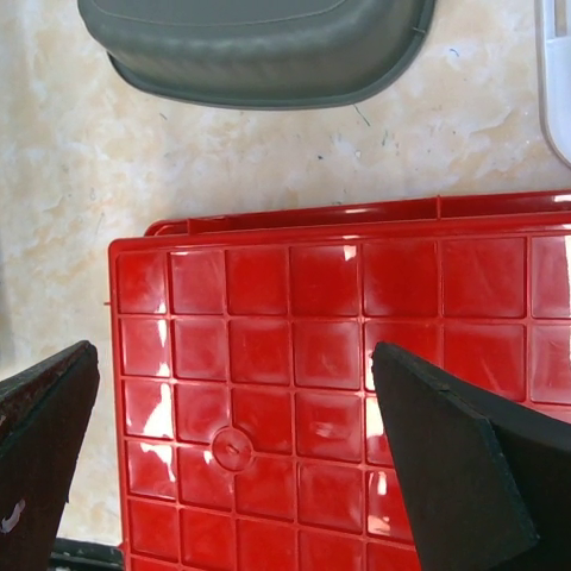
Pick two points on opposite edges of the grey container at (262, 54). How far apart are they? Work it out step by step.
Real size ≈ 21.0 cm
Edge pixels: (110, 54), (415, 54)
Apparent size = 415 - 110 = 305 px
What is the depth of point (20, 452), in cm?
9.7
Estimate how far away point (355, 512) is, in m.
0.252
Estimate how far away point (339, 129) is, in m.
0.318
